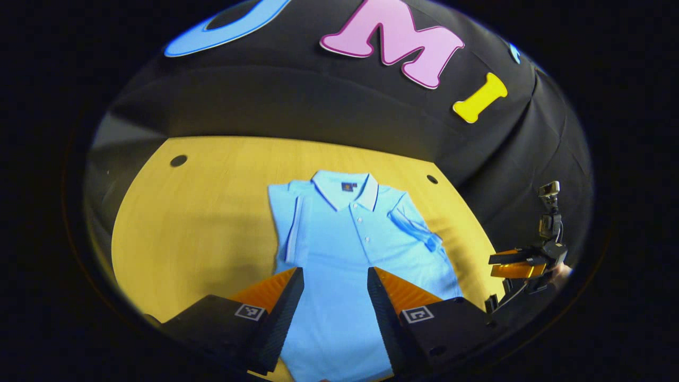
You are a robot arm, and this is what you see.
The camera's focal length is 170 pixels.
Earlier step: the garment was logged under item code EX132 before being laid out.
dist the point at column 329, row 130 to the black cloth wall at column 297, row 106 (mm)? Answer in a sentence. Answer: The real-world distance between the point at column 329, row 130 and the black cloth wall at column 297, row 106 is approximately 134 mm.
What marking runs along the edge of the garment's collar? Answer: A thin dark stripe
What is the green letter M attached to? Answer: The letter M is pink, not green, and it is on the black cloth backdrop.
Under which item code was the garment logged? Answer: EX132
Looking at this photo, what's the depth of the light blue short-sleeved polo shirt at column 345, row 249 (mm)? Answer in a sentence. Answer: From where the picture was taken, the light blue short-sleeved polo shirt at column 345, row 249 is about 281 mm away.
Range to the black cloth wall at column 297, row 106 (mm)? Answer in a sentence. Answer: The z-distance from the camera to the black cloth wall at column 297, row 106 is 353 mm.
I need to know which is nearer the camera, the yellow wooden table at column 201, row 212 or the small dark label at column 348, row 186. Answer in a sentence. Answer: Looking at the yellow wooden table at column 201, row 212 and the small dark label at column 348, row 186, what sits nearer the lens is the yellow wooden table.
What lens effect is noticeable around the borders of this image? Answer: Fisheye distortion with dark, rounded edges
